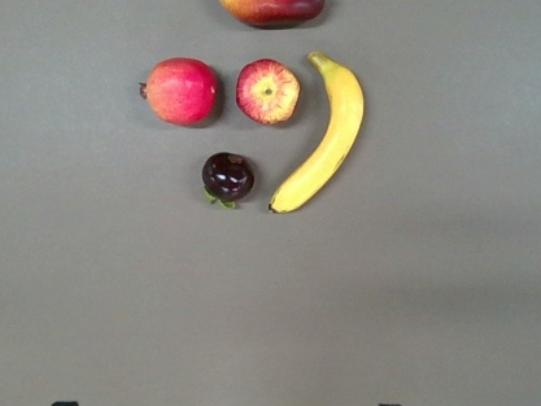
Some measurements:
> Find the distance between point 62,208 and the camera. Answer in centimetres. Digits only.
64.8
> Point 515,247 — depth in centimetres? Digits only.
61.7
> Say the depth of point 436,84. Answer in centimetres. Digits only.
60.4
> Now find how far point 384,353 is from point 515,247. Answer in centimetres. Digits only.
20.9
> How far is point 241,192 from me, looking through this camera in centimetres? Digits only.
58.9
